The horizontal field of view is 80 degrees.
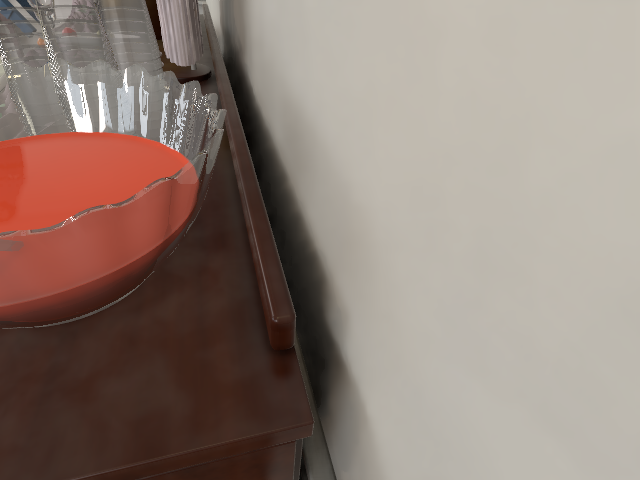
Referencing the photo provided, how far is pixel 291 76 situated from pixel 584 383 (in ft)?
1.22

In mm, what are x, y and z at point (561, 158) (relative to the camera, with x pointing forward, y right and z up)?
(101, 64, 22)

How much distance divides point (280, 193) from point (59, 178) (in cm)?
26.6

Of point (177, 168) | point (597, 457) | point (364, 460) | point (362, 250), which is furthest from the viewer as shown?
point (177, 168)

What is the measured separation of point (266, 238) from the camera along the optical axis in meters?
0.35

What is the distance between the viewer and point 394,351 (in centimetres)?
22.0

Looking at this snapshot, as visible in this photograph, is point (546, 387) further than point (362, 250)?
No

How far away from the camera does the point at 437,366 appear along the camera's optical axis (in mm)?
175

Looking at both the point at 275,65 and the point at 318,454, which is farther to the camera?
the point at 275,65

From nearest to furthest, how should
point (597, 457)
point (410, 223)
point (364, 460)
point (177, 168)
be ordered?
point (597, 457) < point (410, 223) < point (364, 460) < point (177, 168)

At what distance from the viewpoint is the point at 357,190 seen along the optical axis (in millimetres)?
248

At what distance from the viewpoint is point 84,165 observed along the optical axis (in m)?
0.37

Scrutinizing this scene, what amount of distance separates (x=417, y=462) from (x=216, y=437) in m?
0.13

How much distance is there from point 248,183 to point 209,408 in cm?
23.9

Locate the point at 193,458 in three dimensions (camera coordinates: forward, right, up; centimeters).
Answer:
(25.2, -8.3, -14.4)

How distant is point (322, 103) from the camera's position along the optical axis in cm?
30.1

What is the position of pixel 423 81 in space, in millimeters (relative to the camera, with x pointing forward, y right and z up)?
(160, 43, 66)

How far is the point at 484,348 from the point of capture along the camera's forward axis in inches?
5.55

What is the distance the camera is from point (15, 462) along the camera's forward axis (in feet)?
0.77

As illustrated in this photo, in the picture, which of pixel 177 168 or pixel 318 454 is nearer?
pixel 177 168

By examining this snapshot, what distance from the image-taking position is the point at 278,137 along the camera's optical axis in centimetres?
50.7

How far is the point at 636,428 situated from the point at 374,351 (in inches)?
6.64
